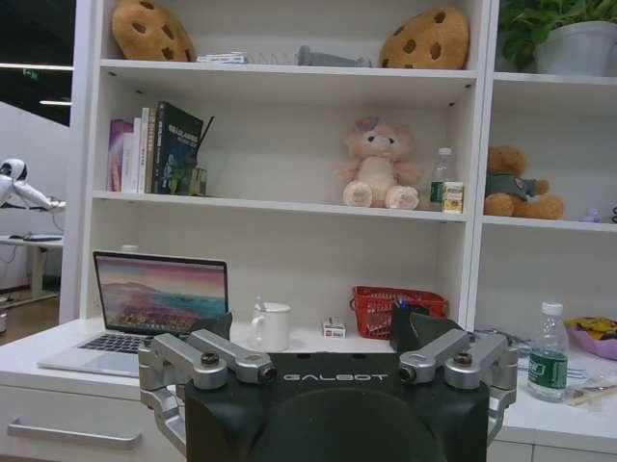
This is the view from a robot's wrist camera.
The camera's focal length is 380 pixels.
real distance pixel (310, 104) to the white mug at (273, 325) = 0.693 meters.
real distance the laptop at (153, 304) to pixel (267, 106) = 0.693 meters.
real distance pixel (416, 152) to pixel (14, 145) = 4.939 meters.
